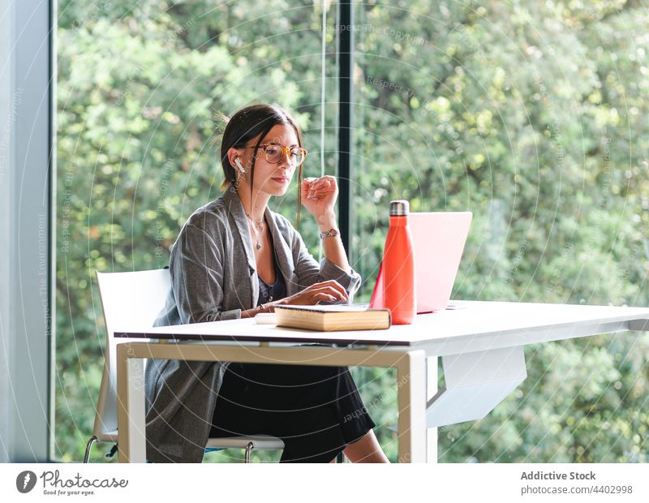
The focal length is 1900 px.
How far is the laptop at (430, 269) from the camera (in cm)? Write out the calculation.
Opposite edges: (443, 212), (414, 314)
Physical span ≈ 23.0 cm
Span in pixels = √((443 - 414)² + (314 - 212)²) = 106 px
Depth = focal length × physical span / span in pixels = 1900 × 23.0 / 106 = 412.3 cm
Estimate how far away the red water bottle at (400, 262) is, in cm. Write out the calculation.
Opposite edges: (397, 200), (400, 325)
Physical span ≈ 25.4 cm
Span in pixels = √((400 - 397)² + (325 - 200)²) = 125 px
Depth = focal length × physical span / span in pixels = 1900 × 25.4 / 125 = 386.1 cm
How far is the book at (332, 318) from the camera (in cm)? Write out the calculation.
Opposite edges: (274, 317), (391, 317)
Physical span ≈ 23.4 cm
Span in pixels = 391 - 274 = 117 px
Depth = focal length × physical span / span in pixels = 1900 × 23.4 / 117 = 380.0 cm
